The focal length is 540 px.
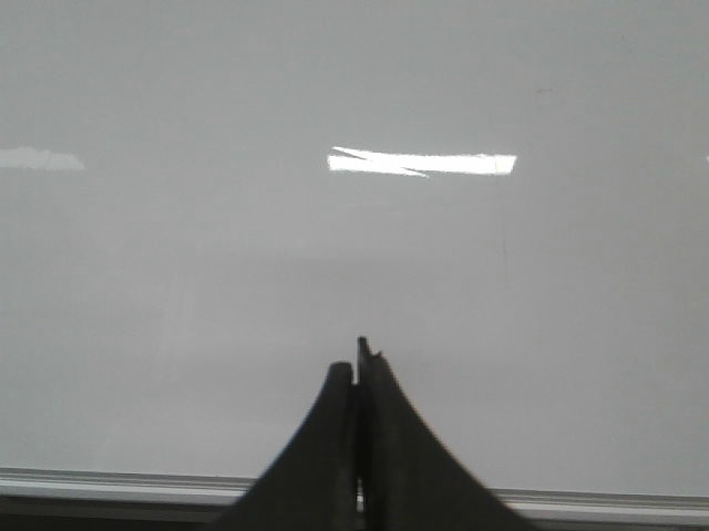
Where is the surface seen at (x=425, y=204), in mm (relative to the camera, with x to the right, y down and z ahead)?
(46, -30, 334)

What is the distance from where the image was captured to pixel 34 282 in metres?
0.353

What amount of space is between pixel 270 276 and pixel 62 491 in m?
0.200

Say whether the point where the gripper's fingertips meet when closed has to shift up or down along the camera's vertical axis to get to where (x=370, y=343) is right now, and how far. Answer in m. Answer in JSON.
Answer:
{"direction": "down", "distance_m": 0.025}

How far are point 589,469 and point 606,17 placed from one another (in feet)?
0.894

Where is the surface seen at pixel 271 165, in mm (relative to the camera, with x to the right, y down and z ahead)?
(-49, -54, 337)

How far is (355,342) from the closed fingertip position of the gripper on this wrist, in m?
0.231

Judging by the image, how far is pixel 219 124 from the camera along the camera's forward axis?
337mm

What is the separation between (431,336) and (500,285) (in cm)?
5.3

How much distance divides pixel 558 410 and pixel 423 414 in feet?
0.272

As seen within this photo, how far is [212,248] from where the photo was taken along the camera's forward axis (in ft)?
1.131

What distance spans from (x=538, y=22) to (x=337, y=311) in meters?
0.209

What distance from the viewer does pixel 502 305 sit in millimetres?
336

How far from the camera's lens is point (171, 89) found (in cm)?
33.7

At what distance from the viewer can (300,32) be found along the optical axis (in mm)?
329

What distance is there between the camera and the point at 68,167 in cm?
34.5

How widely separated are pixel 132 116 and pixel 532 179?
0.248 metres

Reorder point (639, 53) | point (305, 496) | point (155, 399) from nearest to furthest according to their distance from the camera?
point (305, 496), point (639, 53), point (155, 399)

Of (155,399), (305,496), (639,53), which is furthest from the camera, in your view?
(155,399)

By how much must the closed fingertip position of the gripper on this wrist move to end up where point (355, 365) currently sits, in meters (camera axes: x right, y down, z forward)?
(0.000, 0.039, 0.228)

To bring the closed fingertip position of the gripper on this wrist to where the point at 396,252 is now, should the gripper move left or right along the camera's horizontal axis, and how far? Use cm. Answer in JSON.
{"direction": "right", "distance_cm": 2.5}

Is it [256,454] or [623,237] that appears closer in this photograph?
[623,237]

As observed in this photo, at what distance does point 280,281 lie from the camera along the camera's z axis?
0.344 m

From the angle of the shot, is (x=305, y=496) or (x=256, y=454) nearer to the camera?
(x=305, y=496)

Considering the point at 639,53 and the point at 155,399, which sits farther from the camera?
the point at 155,399

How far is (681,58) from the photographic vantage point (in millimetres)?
318

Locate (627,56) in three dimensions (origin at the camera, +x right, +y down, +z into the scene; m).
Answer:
(0.160, -0.114, 0.319)
